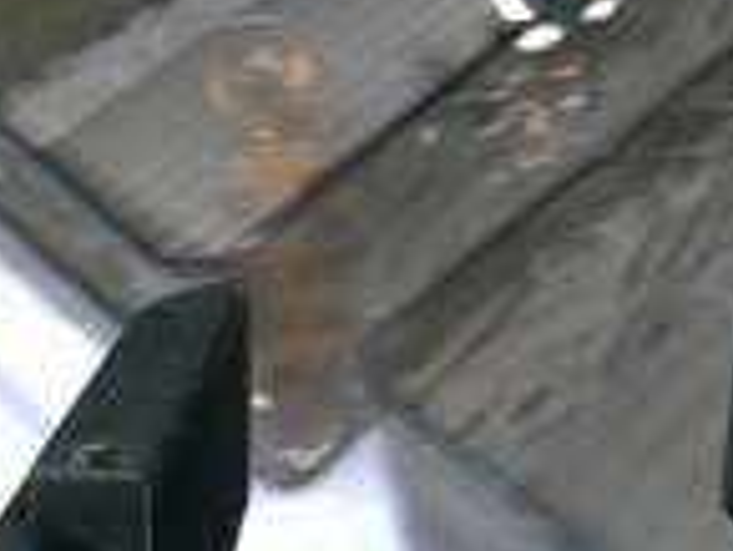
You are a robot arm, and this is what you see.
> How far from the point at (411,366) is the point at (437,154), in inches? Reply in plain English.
The point at (437,154) and the point at (411,366) sit about 2.1 inches from each other.
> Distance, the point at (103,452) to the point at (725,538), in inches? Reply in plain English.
Measured point to point, the point at (103,452) and the point at (725,538) are 6.9 inches apart.
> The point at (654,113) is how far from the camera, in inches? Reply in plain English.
The camera sees the point at (654,113) at a depth of 7.8 inches.
